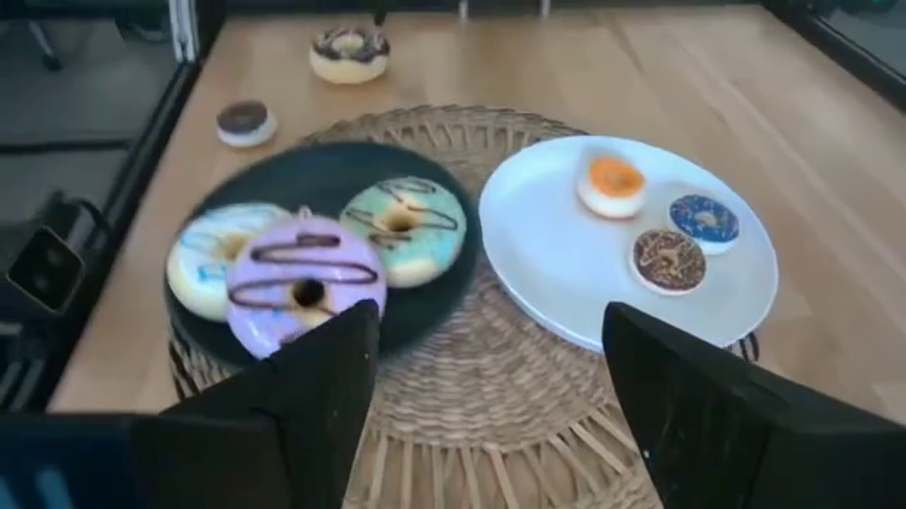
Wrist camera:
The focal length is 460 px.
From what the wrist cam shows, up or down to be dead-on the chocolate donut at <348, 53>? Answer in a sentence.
Judging by the wrist camera, the tool tip reaches alignment with the chocolate donut at <348, 53> by moving up.
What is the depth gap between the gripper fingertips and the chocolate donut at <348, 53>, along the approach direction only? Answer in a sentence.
The remaining forward travel before the fingers are even with the chocolate donut at <348, 53> is 40.0 centimetres.
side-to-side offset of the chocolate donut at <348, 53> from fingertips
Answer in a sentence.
The left/right displacement of the chocolate donut at <348, 53> relative to the tool tip is 11.6 centimetres left.
